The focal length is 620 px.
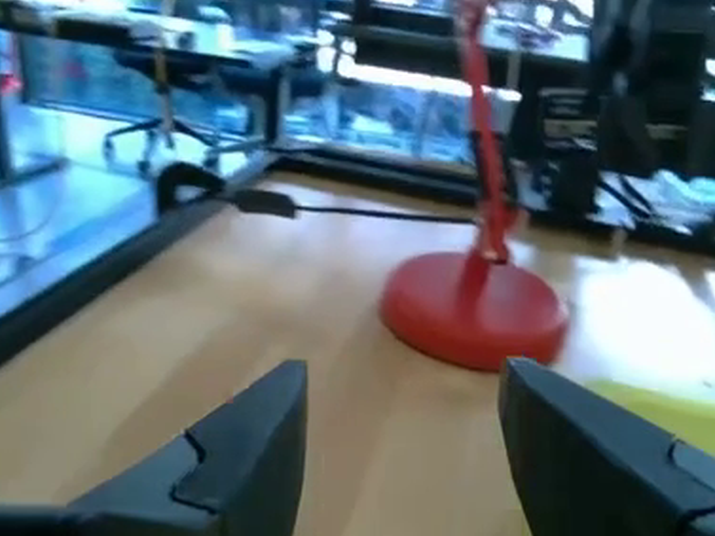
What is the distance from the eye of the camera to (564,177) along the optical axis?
706mm

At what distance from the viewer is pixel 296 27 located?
2524 mm

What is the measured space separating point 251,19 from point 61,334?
239.5 centimetres

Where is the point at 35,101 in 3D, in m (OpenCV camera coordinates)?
(-1.733, -0.896, 3.220)

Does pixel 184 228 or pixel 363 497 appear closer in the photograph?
pixel 363 497

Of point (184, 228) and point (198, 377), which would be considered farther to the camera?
point (184, 228)

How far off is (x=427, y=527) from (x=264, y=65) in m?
1.780

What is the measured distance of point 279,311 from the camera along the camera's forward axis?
0.480 metres

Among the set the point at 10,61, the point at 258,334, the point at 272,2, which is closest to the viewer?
the point at 258,334

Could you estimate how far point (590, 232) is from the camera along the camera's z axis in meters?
0.710

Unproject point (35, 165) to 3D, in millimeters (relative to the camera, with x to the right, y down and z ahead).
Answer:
(-1467, -465, 2723)

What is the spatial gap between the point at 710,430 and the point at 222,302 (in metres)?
0.336

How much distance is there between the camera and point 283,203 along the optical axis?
55.5 cm

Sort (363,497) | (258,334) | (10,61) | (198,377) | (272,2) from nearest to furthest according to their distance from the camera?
(363,497)
(198,377)
(258,334)
(272,2)
(10,61)

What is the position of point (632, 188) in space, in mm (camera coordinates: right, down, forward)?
(323, -93, 738)

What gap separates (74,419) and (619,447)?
334 mm

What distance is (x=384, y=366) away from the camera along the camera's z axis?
0.436 metres

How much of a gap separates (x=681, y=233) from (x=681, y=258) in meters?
0.028

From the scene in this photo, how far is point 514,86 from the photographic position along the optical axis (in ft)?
3.122

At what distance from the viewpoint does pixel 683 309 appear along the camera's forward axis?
58.1cm

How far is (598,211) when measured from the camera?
71.2 cm

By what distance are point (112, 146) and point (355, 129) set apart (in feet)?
4.179

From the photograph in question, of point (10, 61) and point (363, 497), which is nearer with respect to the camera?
point (363, 497)
